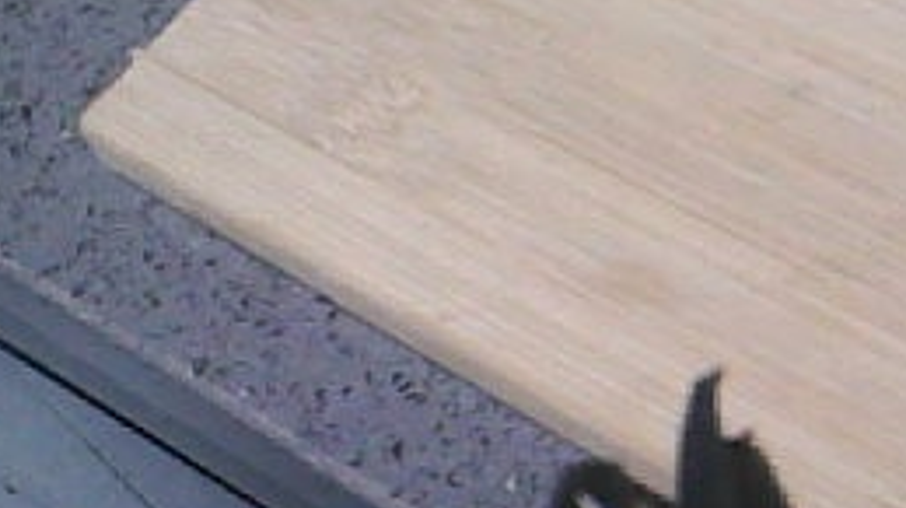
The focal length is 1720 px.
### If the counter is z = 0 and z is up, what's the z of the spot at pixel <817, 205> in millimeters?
17 millimeters.

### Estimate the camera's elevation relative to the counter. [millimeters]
292 millimeters.

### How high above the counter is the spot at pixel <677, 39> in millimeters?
17 millimeters.

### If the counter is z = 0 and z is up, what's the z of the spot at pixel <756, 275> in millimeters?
16 millimeters.

